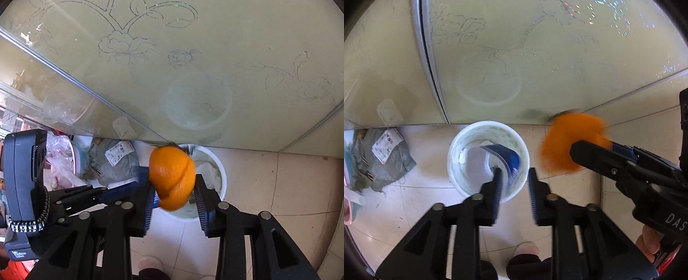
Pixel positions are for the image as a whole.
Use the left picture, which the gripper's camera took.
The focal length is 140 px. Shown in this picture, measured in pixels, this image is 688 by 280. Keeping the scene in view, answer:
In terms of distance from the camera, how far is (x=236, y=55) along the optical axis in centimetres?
7.5

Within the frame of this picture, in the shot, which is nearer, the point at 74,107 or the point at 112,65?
the point at 112,65

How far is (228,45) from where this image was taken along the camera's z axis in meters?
0.070

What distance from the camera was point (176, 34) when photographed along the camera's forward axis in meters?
0.070

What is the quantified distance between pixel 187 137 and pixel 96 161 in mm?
439

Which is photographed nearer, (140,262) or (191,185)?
(191,185)

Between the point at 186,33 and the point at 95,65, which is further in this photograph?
the point at 95,65

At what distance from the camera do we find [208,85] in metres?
0.117

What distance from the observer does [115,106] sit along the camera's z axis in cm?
20.0

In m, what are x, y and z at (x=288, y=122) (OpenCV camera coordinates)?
(0.147, -0.023, 0.135)

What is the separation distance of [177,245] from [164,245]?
51mm

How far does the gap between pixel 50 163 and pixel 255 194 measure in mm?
841

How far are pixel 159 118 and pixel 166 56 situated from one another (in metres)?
0.136

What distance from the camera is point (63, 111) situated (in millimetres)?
257

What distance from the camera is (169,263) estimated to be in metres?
0.414

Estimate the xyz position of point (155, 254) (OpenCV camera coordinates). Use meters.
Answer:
(-0.070, 0.466, 0.445)

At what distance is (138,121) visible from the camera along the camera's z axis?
0.857 ft
